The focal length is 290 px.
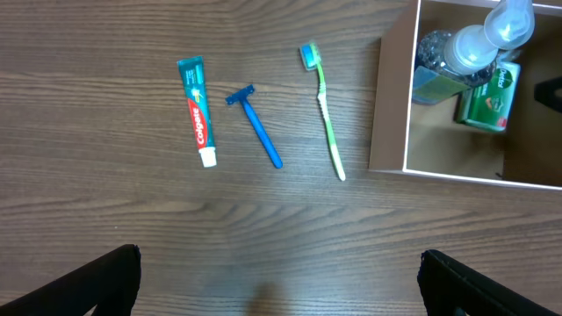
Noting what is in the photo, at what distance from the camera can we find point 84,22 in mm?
379

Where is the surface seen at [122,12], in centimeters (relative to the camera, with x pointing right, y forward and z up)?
(-21.5, 38.1, 19.7)

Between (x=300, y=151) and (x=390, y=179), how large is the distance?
12.5cm

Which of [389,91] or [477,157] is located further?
[477,157]

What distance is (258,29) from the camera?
385mm

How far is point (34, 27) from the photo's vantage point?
1.237 ft

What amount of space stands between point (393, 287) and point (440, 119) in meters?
0.233

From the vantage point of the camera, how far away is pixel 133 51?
0.379 metres

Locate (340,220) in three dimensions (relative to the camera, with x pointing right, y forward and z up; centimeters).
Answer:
(7.7, 37.5, -8.2)

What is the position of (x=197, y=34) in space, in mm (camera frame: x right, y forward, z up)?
(-114, 382, 167)

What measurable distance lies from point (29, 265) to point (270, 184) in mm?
324

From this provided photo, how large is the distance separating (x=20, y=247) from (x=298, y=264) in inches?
14.06

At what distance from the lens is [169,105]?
1.235 feet

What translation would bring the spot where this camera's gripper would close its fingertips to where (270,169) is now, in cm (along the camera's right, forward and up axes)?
(-1.3, 28.0, 1.9)

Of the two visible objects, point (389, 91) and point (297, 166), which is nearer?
point (389, 91)

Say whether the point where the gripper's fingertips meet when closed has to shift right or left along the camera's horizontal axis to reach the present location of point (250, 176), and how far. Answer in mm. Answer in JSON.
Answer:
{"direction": "left", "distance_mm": 40}

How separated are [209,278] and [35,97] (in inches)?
12.99

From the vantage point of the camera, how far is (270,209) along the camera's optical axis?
373 mm

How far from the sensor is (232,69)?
38.1 centimetres

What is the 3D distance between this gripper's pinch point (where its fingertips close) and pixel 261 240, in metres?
0.286

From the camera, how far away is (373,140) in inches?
14.51

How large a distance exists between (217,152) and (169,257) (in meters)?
0.149

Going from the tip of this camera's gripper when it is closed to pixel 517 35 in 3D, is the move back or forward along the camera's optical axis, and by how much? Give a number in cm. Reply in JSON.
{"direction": "forward", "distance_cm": 12.8}

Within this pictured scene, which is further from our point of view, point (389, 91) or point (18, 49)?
point (18, 49)

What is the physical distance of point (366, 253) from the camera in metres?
0.374
